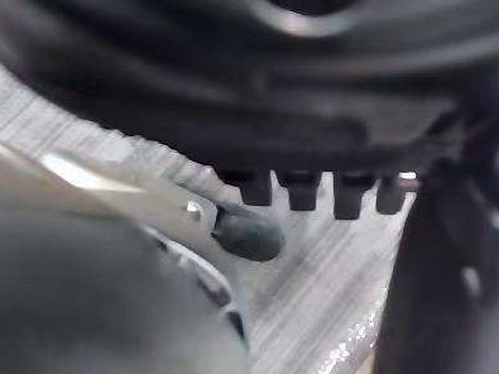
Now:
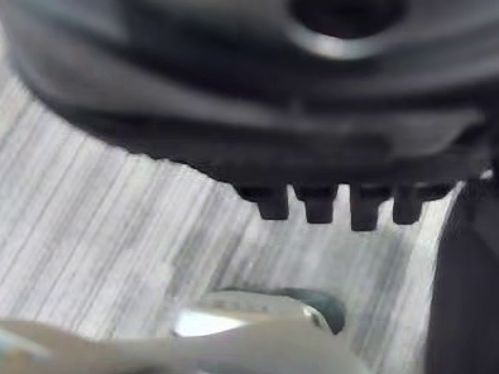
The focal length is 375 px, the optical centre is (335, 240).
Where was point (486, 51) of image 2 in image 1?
moved
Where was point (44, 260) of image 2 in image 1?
out of view
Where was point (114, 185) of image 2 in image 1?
hidden
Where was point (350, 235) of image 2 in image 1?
hidden
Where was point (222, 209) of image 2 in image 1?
hidden
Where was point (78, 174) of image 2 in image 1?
hidden
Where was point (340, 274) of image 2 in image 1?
[283, 207]
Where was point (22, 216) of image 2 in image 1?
out of view
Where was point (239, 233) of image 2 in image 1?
hidden
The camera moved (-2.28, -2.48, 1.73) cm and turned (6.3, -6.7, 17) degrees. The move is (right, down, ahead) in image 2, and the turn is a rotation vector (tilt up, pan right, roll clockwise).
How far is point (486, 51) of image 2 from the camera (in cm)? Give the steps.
Match in image 1: it moved, so can't triangulate
Estimated depth ≈ 4.4 cm
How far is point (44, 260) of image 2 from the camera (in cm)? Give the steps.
Match in image 1: out of view, so can't triangulate
Estimated depth ≈ 55.6 cm
